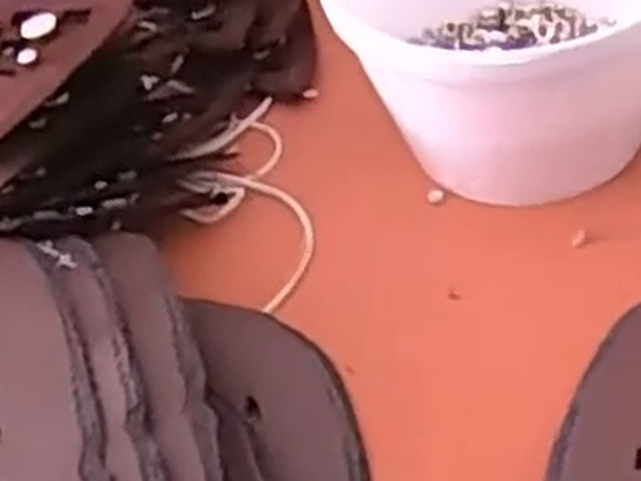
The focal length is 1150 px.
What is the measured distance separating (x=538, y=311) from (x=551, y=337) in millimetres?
12

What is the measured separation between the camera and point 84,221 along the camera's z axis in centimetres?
39.7

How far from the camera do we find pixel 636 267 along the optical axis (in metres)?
0.370

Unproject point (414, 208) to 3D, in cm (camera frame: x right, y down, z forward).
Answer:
(3.4, -1.1, 41.1)

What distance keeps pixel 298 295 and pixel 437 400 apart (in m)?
0.066

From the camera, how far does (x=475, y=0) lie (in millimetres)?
445

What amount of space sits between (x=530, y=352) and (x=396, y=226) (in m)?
0.077

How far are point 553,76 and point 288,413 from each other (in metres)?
0.130

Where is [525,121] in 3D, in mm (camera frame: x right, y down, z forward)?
(65, -38, 362)

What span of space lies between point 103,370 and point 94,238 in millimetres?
73

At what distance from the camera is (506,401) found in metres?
0.341

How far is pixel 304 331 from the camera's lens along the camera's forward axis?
0.376 metres

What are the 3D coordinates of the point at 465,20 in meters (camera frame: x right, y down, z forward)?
(0.056, -0.085, 0.446)

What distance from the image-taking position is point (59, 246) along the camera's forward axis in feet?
1.228

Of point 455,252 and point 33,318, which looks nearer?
point 33,318

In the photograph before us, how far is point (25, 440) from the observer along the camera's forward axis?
0.312 meters

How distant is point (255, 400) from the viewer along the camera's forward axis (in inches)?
13.95

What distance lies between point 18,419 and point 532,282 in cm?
16.1

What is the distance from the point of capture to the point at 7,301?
1.159ft

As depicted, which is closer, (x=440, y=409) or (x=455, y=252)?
(x=440, y=409)
